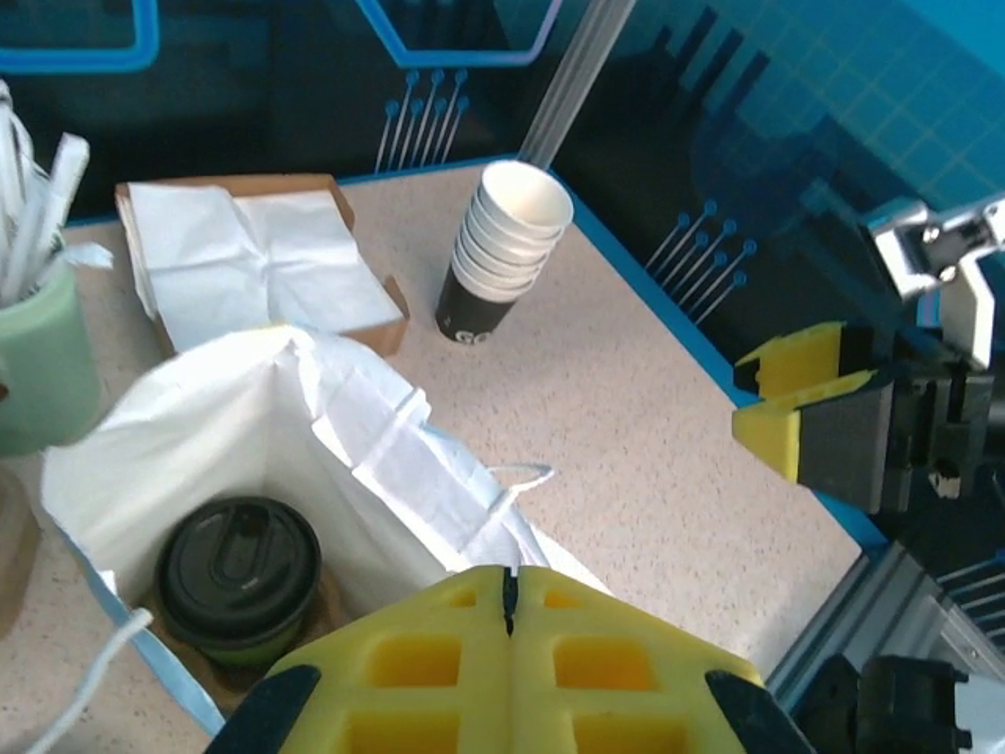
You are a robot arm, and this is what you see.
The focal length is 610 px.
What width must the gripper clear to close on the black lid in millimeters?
85
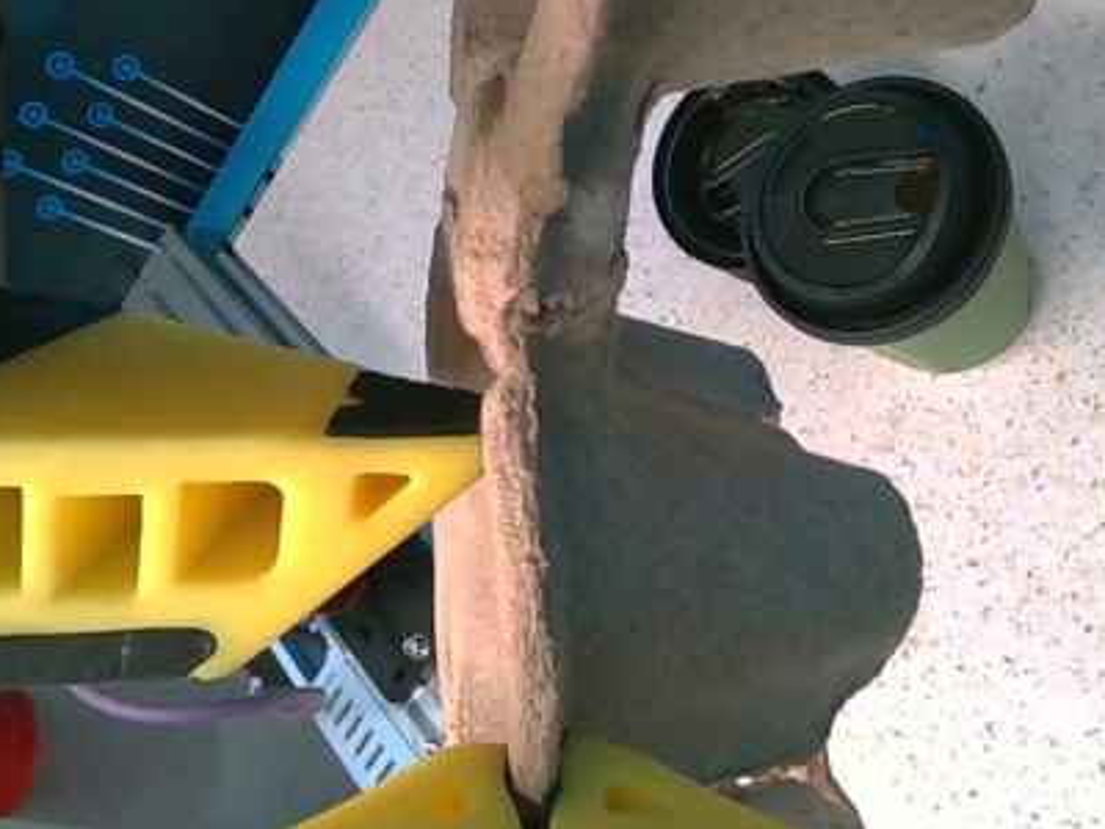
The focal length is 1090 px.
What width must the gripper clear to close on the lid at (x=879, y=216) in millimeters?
79
